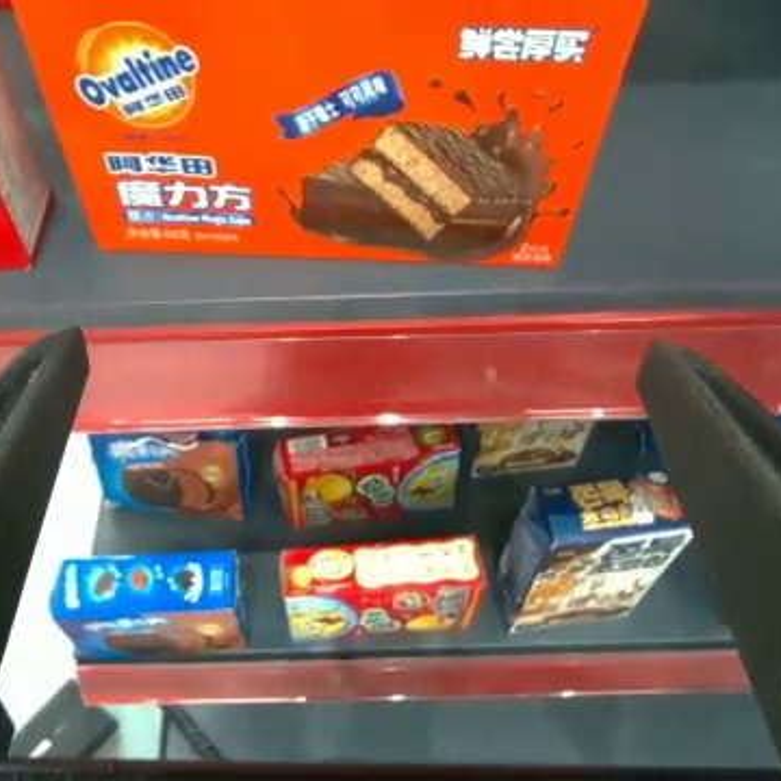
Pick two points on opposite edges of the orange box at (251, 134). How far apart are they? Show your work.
Physical size ≈ 16.8 cm
Opposite edges: (59, 134), (599, 134)
Apparent size = 599 - 59 = 540 px
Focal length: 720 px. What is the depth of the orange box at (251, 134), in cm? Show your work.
Distance from the camera = focal length * physical size / apparent size = 720 * 16.8 / 540 = 22.4 cm
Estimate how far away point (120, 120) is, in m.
0.23
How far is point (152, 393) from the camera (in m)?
0.26
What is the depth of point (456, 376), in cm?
25.5
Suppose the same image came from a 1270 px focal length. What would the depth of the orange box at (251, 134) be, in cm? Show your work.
Distance from the camera = focal length * physical size / apparent size = 1270 * 16.8 / 540 = 39.5 cm
